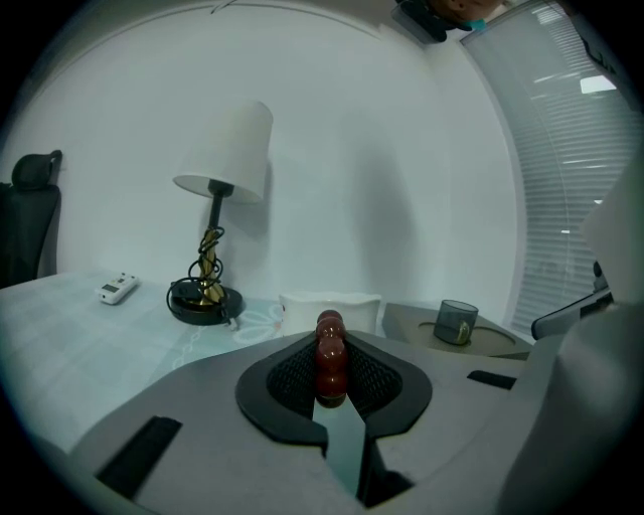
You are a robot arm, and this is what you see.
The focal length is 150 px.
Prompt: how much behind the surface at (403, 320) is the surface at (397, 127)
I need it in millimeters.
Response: 191

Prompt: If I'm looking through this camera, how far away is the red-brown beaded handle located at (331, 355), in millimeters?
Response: 80

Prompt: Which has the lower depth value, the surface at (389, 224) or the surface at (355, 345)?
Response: surface at (355, 345)

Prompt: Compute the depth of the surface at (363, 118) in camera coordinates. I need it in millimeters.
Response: 365

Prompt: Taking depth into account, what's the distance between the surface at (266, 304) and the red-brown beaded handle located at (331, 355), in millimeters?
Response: 266

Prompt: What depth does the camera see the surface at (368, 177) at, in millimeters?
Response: 389

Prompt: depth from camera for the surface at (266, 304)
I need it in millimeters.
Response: 307

